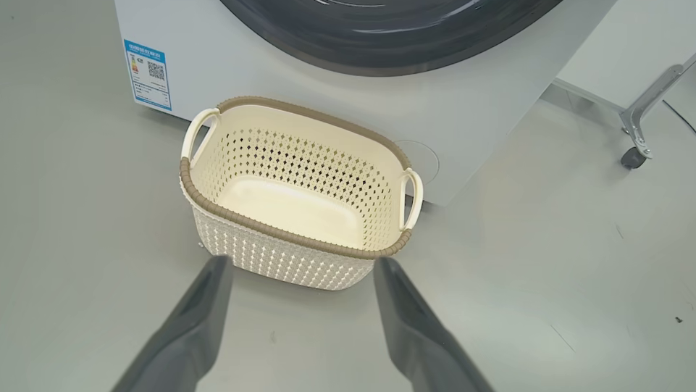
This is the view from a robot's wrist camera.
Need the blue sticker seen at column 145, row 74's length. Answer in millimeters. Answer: Around 103 mm
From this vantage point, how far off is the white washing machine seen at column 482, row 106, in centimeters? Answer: Around 47.9 cm
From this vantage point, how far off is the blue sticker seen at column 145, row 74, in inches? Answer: Around 22.0 in
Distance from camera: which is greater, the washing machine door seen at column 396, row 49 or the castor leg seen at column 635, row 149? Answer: The castor leg
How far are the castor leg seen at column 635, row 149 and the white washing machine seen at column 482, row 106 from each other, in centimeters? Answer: Around 83.1 cm
